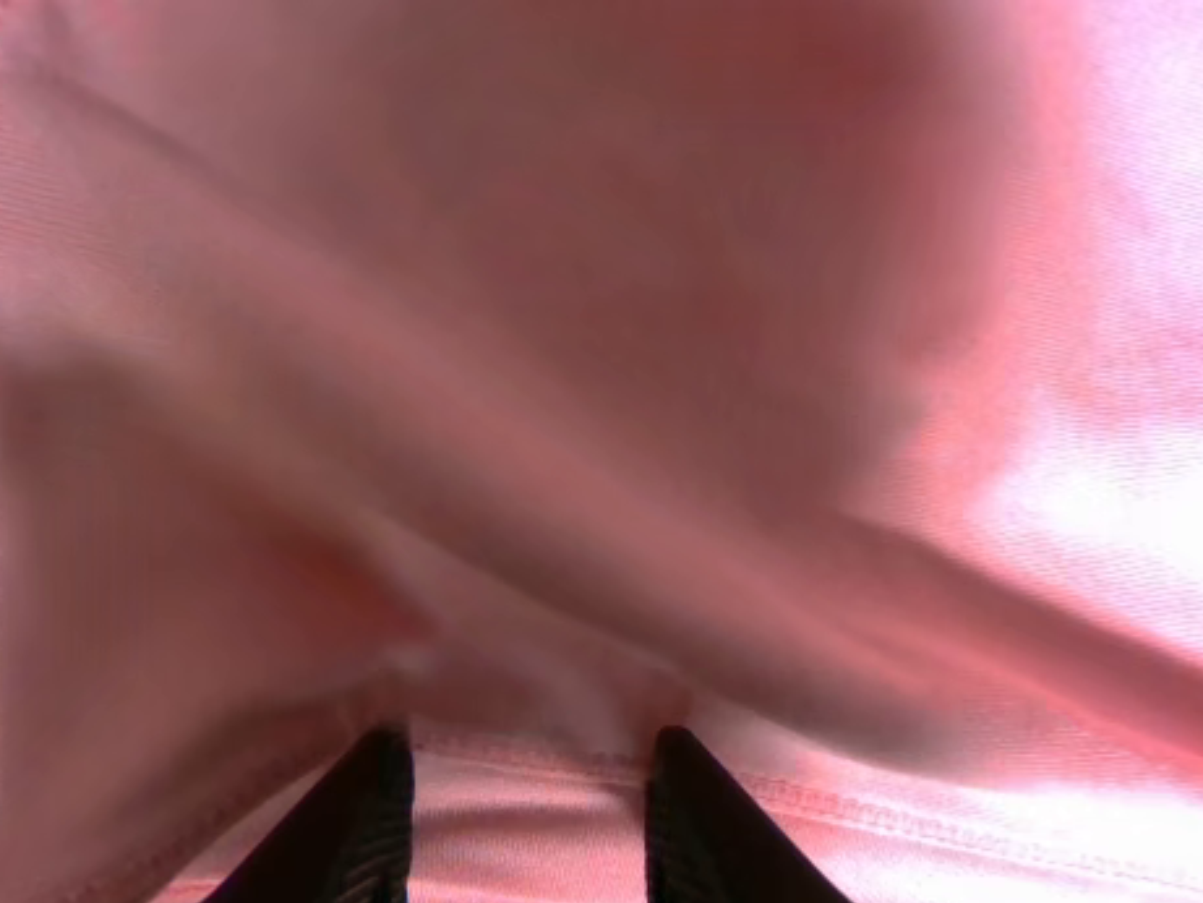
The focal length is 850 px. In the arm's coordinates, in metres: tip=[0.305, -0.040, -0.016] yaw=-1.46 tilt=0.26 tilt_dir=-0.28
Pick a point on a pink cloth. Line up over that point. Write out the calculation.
Pink cloth: at (551, 377)
Where the gripper would land: (503, 772)
Offset right in the picture ≈ 0.006 m
Offset up in the picture ≈ 0.045 m
Picture right, in the arm's axes = (cos(yaw), sin(yaw)) = (cos(-1.46), sin(-1.46)) = (0.111, -0.994)
Picture up, in the arm's axes = (-sin(yaw), cos(yaw)) = (0.994, 0.111)
Move = offset right * picture right + offset up * picture up = 0.006 * (0.111, -0.994) + 0.045 * (0.994, 0.111) = (0.045, -0.001) m
Target = tip + move = (0.305, -0.040) + (0.045, -0.001) = (0.350, -0.041) m
Distance to move = sqrt(0.045^2 + (-0.001)^2) = 0.045 m
Lined up before the move (within 0.02 m)? 0.045 >= 0.02, so no
